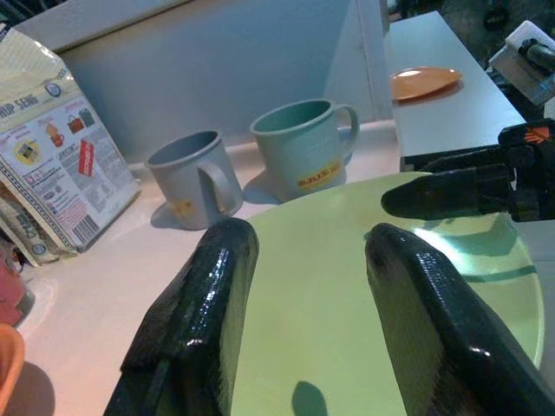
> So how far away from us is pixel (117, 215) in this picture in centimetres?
45.8 cm
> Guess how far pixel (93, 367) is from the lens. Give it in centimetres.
25.3 cm
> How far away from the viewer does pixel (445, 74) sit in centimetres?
79.2 cm
